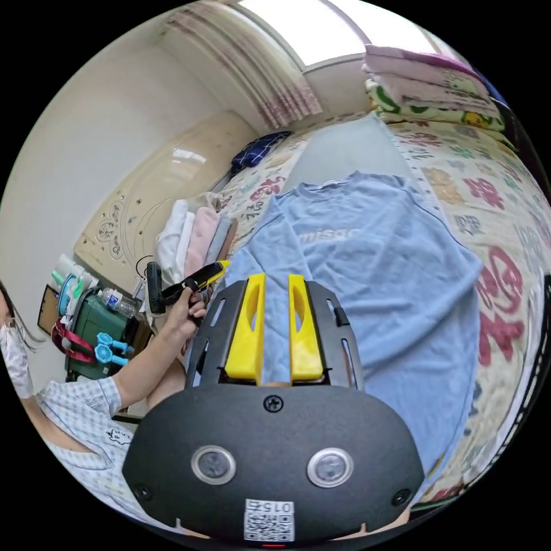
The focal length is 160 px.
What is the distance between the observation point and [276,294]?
0.377 meters

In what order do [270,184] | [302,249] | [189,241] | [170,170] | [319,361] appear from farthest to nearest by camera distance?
[170,170], [270,184], [189,241], [302,249], [319,361]

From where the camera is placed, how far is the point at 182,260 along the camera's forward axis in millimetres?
510

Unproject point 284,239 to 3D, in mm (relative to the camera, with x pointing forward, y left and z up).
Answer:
(462, -34, 118)

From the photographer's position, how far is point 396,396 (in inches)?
6.58

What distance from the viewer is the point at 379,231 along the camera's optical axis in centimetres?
30.5

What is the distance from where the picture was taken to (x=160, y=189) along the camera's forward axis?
105.4 cm

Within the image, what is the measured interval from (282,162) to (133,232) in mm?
1225

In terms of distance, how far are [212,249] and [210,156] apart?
54.98 inches

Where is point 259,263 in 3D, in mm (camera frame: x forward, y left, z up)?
(466, 39, 49)

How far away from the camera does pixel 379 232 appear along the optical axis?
0.990ft

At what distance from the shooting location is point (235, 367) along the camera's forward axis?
0.060 metres

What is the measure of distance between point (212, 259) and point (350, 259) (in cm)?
48.6

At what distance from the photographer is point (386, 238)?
277mm

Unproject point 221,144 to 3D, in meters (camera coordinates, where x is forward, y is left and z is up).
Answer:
(1.358, 0.558, 1.486)

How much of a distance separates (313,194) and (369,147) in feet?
1.444

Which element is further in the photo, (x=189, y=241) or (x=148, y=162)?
(x=148, y=162)

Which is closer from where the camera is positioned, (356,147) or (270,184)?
(356,147)

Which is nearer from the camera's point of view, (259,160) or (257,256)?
(257,256)

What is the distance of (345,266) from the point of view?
317mm

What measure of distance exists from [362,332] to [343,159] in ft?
2.328

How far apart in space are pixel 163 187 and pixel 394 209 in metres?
1.578

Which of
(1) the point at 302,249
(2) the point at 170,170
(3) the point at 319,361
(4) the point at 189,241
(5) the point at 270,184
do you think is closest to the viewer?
(3) the point at 319,361
